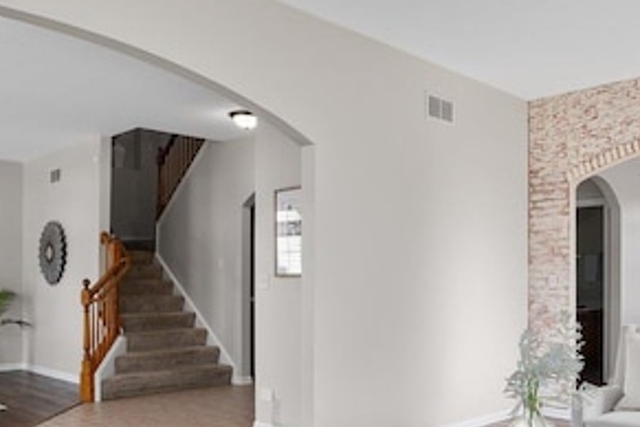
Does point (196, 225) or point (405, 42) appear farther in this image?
point (196, 225)

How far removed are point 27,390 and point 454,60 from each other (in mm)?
5522

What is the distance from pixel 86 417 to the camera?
583 cm

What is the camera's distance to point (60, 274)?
824cm

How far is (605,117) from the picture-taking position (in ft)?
18.2

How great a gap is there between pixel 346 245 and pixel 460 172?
4.73 ft

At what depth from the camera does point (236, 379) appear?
748cm

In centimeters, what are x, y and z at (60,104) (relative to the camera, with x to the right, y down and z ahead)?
(-233, -96, 642)

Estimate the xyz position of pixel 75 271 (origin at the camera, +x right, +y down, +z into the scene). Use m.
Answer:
(-2.78, 0.70, 7.95)

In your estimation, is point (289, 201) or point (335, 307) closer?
point (335, 307)

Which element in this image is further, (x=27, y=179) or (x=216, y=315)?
(x=27, y=179)

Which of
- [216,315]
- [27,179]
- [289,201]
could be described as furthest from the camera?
[27,179]

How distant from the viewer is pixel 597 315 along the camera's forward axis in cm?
779

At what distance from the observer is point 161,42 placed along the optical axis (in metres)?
3.54

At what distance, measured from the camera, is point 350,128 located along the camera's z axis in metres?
4.47

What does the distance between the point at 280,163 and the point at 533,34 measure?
2.06 m

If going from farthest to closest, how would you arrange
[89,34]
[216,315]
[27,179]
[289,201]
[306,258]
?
[27,179] → [216,315] → [289,201] → [306,258] → [89,34]

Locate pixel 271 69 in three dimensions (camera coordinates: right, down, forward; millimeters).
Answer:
(-269, -828, 4045)

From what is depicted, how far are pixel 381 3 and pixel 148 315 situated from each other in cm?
489

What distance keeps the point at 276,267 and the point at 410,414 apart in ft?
4.88

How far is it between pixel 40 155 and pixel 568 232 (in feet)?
21.5

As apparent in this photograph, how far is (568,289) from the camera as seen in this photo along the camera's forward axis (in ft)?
18.5

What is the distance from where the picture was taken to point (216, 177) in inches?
316
